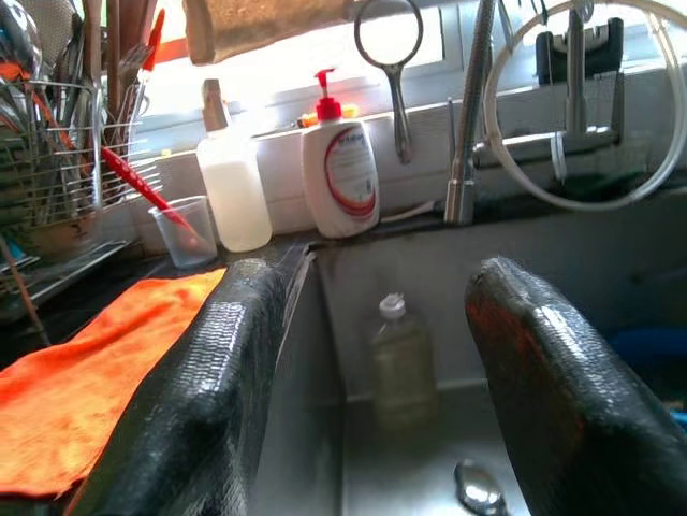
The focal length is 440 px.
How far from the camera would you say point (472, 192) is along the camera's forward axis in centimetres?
34.4

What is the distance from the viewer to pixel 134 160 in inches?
20.84

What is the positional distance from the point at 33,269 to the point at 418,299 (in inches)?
18.11

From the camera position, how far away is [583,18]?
447 mm

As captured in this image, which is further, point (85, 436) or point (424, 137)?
point (424, 137)

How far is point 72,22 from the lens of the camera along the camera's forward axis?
41.0 cm

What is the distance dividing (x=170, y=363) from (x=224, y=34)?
53.8 centimetres

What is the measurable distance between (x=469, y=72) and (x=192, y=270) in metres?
0.367

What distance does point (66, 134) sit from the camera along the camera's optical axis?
16.03 inches

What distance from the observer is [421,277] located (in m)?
0.523

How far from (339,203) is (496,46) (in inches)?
9.64

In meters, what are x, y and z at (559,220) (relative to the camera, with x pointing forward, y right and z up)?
(0.497, 0.250, 0.042)

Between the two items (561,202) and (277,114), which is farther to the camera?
(277,114)

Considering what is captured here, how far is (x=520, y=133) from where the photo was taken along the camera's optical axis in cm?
52.5

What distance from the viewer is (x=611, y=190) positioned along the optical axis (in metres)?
0.478

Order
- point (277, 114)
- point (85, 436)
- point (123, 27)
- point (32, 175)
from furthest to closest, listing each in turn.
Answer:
point (277, 114)
point (123, 27)
point (32, 175)
point (85, 436)

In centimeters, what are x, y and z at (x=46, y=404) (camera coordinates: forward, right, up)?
(27.0, -19.4, -9.5)

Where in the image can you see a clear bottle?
[403, 360]
